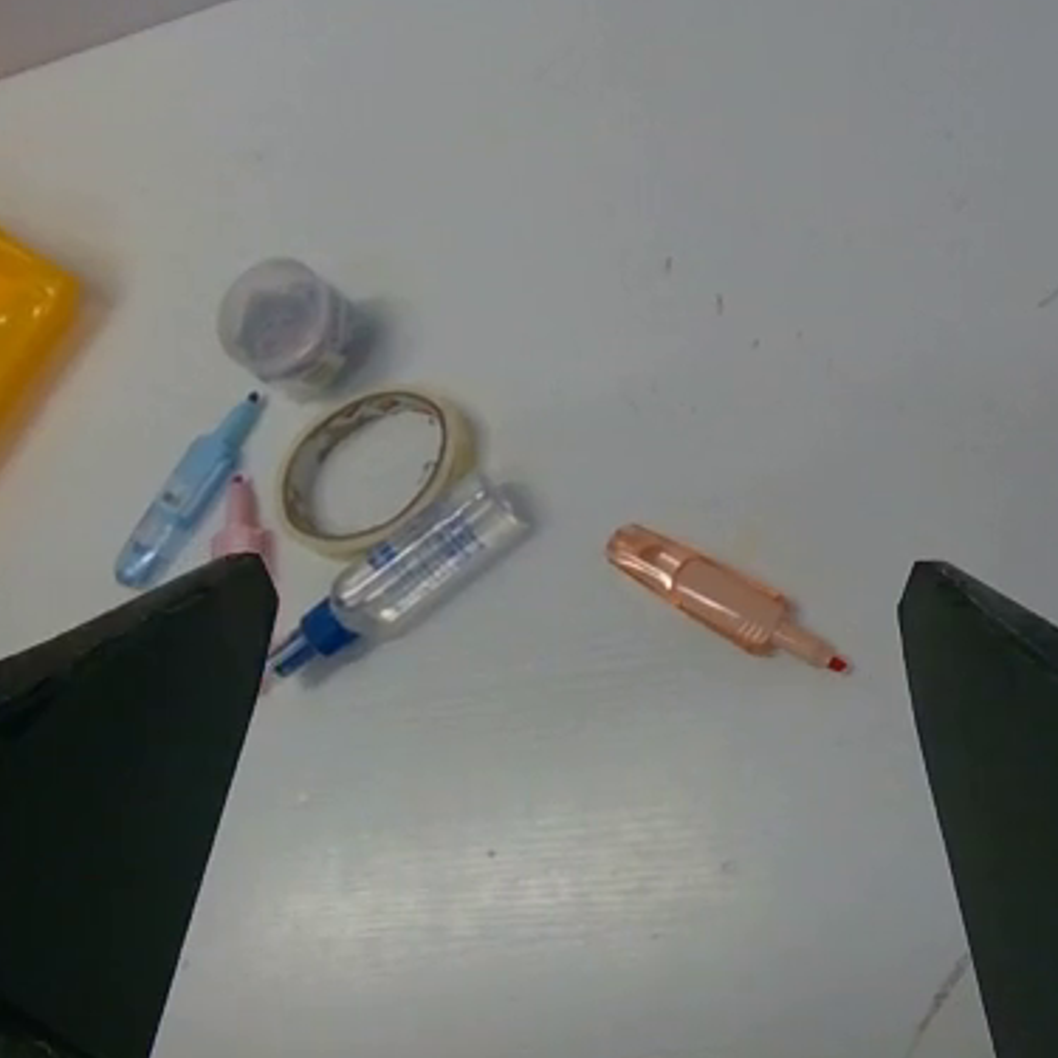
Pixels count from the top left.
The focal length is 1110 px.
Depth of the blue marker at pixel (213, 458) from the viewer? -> 563 mm
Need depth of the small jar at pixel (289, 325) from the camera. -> 540 mm
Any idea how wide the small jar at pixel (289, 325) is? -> 70 mm
